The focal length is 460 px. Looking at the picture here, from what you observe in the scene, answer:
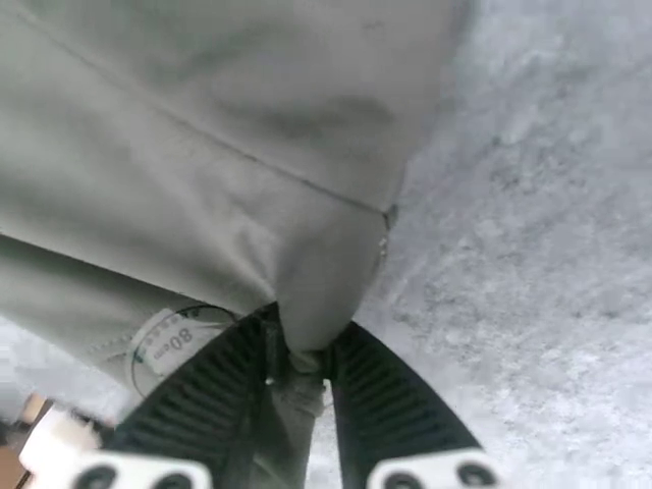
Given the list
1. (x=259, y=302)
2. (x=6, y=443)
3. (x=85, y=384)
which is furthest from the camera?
(x=6, y=443)

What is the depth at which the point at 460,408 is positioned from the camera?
0.165 m

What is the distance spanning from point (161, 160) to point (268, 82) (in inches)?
1.54

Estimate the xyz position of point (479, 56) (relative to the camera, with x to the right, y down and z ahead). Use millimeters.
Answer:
(29, -38, 93)

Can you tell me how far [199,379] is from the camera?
0.316 feet

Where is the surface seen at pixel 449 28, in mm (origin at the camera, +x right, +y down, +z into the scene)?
(22, -43, 90)

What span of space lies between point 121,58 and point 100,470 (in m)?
0.087

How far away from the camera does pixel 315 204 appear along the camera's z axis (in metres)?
0.117

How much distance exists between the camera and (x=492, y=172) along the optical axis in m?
0.108

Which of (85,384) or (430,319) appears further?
(85,384)

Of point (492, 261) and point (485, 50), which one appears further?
point (492, 261)

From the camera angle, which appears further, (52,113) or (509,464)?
(509,464)

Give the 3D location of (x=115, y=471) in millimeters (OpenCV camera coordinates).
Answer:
(-35, 36, 73)

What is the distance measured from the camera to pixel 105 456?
2.90 inches

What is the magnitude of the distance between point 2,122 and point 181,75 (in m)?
0.059

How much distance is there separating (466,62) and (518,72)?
0.011 meters

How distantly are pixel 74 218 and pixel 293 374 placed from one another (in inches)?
3.15

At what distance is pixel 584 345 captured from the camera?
13.4cm

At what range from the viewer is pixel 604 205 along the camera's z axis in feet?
0.350

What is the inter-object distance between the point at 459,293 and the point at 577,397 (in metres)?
0.057

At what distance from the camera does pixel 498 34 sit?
3.56 inches

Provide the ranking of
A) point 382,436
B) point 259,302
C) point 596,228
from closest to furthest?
point 382,436, point 596,228, point 259,302

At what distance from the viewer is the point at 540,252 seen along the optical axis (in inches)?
4.63
